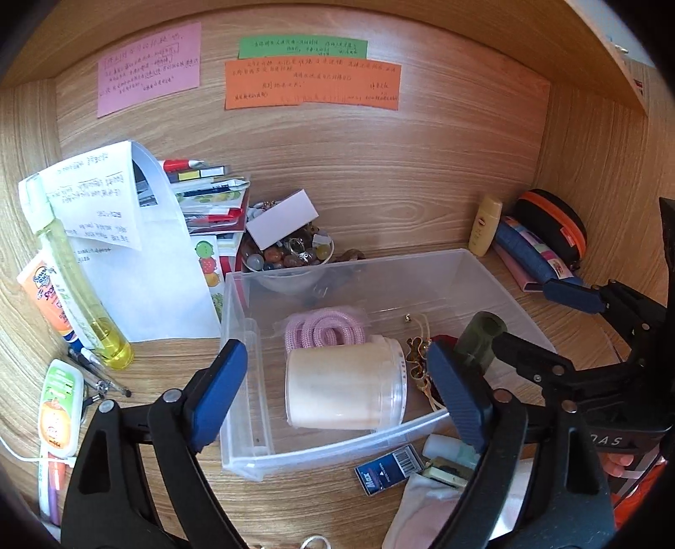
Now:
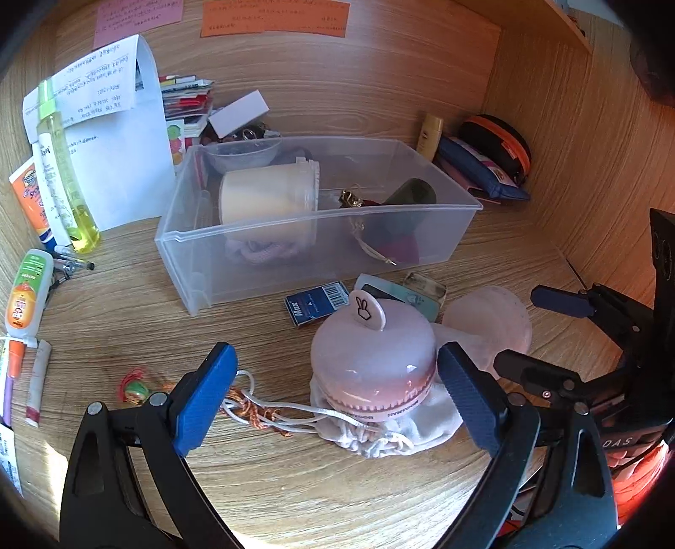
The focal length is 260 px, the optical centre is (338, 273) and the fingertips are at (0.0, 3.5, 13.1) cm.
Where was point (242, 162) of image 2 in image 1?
[291, 282]
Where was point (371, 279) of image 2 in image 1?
[441, 443]
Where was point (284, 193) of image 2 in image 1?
[366, 393]
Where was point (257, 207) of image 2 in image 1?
[334, 413]
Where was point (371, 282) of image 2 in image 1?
[441, 448]
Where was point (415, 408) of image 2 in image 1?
out of view
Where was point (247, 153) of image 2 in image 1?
[296, 275]
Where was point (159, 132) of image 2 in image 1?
[185, 255]
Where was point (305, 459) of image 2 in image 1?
out of view
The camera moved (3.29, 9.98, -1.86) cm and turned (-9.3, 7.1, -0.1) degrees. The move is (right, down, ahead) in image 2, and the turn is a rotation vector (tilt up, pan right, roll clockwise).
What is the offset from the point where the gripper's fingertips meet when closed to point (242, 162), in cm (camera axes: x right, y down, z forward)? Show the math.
In image 1: (291, 282)
Lens distortion: too large to triangulate
Depth: about 25.5 cm
Right of the camera: about -10.6 cm
Down from the camera: about -12.3 cm
Offset = (right, down, depth) - fingertips = (-10.6, -12.3, 25.5) - (0.0, 3.5, 13.1) = (-10.6, -15.8, 12.4) cm
Would the fingertips close on that exact spot? no
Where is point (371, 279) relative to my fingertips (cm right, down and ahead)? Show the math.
In image 1: (441, 443)
Lens distortion: too large to triangulate
Depth: about 21.0 cm
Right of the camera = (x - centre x) * depth / focal length = (371 - 338) * 21.0 / 260 = 2.7 cm
Down from the camera = (y - centre y) * depth / focal length = (279 - 273) * 21.0 / 260 = 0.5 cm
Offset = (right, down, depth) - fingertips = (2.7, 0.5, 21.0) - (0.0, 3.5, 13.1) = (2.7, -3.0, 7.9) cm
Would the fingertips close on that exact spot? no
